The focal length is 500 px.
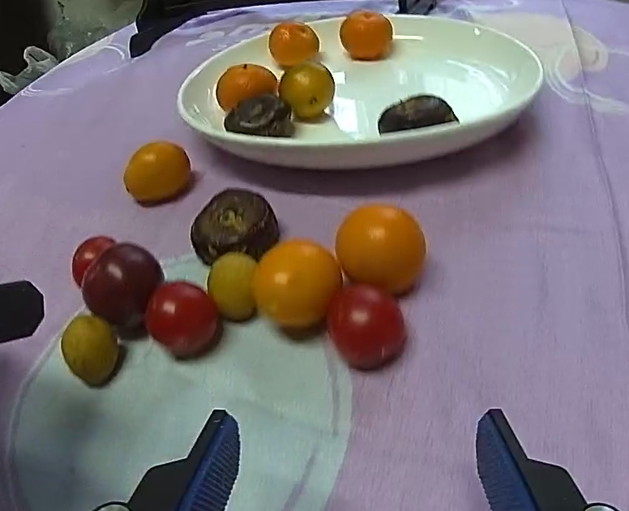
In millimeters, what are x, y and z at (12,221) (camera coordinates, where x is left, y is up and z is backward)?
(223, 29, -320)

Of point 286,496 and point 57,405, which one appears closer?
point 286,496

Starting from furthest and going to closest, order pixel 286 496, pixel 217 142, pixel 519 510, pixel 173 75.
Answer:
1. pixel 173 75
2. pixel 217 142
3. pixel 286 496
4. pixel 519 510

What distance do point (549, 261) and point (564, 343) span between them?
48 millimetres

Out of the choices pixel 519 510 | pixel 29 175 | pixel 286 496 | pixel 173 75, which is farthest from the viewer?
pixel 173 75

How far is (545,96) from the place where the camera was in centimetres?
32.8

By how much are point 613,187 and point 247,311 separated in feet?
0.678

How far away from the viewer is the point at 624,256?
0.204 m

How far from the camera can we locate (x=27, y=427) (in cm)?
18.6

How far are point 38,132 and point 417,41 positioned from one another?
14.52 inches

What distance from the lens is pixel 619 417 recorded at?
0.148 m

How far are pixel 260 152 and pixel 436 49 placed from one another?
221 mm

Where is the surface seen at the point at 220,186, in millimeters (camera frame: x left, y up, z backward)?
(57, 42, -298)

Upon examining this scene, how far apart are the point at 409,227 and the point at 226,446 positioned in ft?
0.405

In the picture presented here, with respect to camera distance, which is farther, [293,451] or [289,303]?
[289,303]

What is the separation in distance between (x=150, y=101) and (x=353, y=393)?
352mm

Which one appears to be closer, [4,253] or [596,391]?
[596,391]

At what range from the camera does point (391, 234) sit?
196 mm

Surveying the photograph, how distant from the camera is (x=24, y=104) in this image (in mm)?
500

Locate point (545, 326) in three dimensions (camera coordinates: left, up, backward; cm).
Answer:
(-9.3, -2.8, -18.6)

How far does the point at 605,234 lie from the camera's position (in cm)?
21.8

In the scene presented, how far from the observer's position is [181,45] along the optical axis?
1.775 feet

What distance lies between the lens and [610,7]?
18.19 inches
